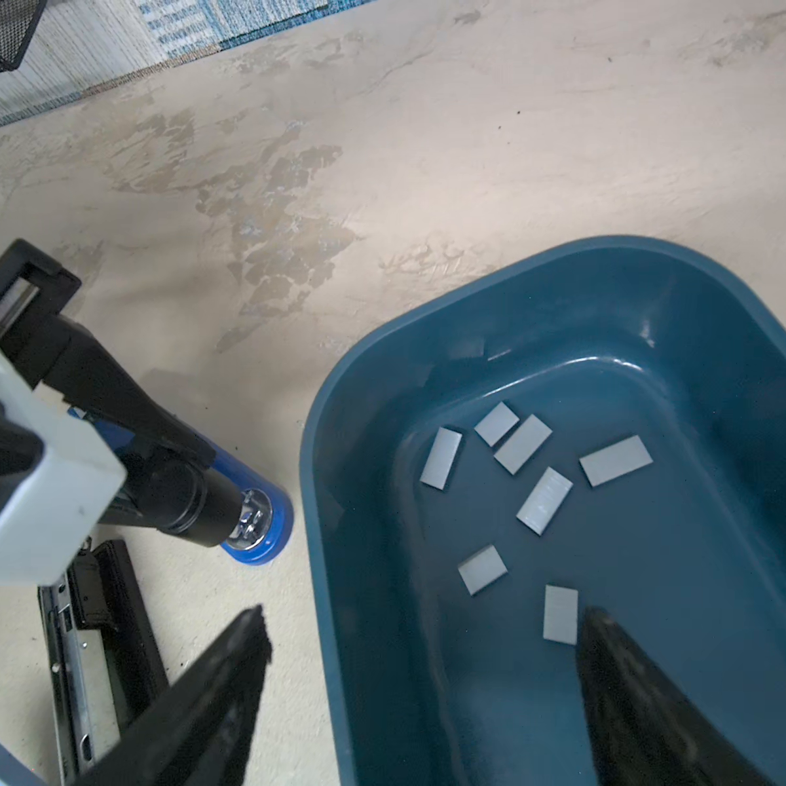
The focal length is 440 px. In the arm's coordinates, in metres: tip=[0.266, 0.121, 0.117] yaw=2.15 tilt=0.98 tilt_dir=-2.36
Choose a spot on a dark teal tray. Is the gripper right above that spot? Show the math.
Dark teal tray: at (767, 555)
Going straight down, the gripper lands at: (488, 637)
Error right in the image ≈ 0.107 m
Error up in the image ≈ 0.025 m
Image right, in the arm's axes = (cos(yaw), sin(yaw)) = (cos(2.15), sin(2.15)) = (-0.547, 0.837)
Image up, in the arm's axes = (-sin(yaw), cos(yaw)) = (-0.837, -0.547)
Move = error right × image right + error up × image up = 0.107 × (-0.547, 0.837) + 0.025 × (-0.837, -0.547) = (-0.079, 0.076) m
Target = tip + move = (0.266, 0.121) + (-0.079, 0.076) = (0.187, 0.197) m
Distance to move = √((-0.079)² + 0.076²) = 0.110 m
Lined up (within 0.02 m)? 0.110 ≥ 0.02, so no
